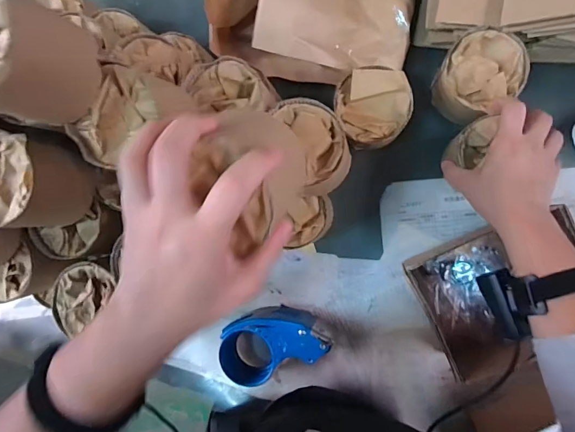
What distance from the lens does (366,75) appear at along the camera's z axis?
42.3cm

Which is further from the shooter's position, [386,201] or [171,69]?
[386,201]

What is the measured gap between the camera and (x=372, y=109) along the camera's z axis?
1.487 feet

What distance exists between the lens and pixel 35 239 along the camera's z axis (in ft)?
1.46

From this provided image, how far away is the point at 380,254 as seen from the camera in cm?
51.5

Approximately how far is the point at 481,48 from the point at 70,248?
531mm

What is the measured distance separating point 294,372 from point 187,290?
0.38 meters

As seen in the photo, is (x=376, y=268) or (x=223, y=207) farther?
(x=376, y=268)

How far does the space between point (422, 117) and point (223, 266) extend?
39.5 centimetres

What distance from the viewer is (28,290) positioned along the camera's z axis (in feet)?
1.46

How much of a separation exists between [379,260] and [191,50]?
1.236ft

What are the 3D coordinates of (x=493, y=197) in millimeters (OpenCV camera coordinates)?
(207, -18, 361)

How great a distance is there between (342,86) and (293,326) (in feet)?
1.02

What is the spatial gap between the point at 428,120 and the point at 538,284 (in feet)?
0.90

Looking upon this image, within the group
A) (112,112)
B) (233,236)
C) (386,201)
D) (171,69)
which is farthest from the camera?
(386,201)

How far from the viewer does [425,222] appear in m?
0.50

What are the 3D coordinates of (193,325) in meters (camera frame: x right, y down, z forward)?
(-0.059, 0.070, 0.239)

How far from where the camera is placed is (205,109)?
417 mm

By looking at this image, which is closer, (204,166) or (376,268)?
(204,166)

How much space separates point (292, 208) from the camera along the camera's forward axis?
0.46 meters

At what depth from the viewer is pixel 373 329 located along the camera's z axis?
20.43 inches

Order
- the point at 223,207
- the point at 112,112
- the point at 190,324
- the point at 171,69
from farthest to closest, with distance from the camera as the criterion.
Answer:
the point at 171,69 → the point at 112,112 → the point at 190,324 → the point at 223,207

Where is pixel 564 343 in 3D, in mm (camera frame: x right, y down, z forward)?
(238, 109, 305)
